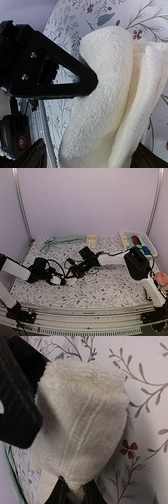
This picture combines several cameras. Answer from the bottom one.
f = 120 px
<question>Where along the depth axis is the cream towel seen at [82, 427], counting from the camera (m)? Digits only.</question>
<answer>0.06</answer>
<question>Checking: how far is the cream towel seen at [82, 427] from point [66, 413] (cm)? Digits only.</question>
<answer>1</answer>
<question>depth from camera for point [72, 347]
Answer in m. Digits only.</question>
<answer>0.12</answer>
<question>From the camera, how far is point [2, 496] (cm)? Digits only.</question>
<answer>35</answer>
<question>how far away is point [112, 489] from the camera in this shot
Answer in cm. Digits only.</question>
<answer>9</answer>
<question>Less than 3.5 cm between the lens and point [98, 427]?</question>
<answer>No</answer>
